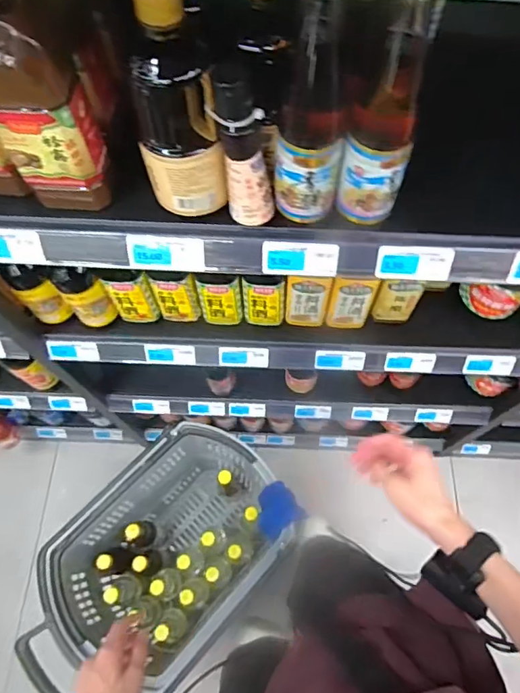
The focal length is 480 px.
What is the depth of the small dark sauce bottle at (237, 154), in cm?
43.4
